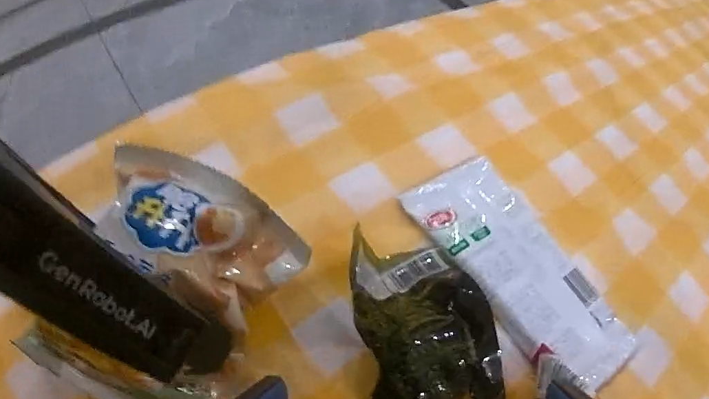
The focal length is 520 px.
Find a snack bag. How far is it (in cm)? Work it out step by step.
Pixel: (423, 317)
Edges: (368, 347), (493, 320)
Size in the image = √((493 - 368)² + (347 - 320)²) = 128 px
Actual size ≈ 5.4 cm
Depth = focal length · actual size / size in the image = 520 · 5.4 / 128 = 21.9 cm
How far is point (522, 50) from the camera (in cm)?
37.5
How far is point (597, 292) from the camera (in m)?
0.262
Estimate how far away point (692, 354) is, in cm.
26.9
